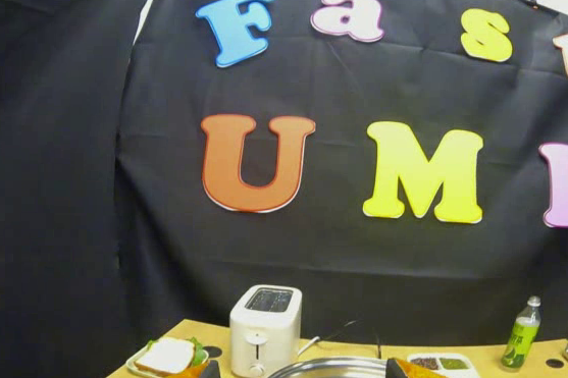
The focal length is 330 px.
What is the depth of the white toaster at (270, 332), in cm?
61.3
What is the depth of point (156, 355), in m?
0.571
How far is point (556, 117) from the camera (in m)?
0.757
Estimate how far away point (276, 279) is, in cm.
89.3
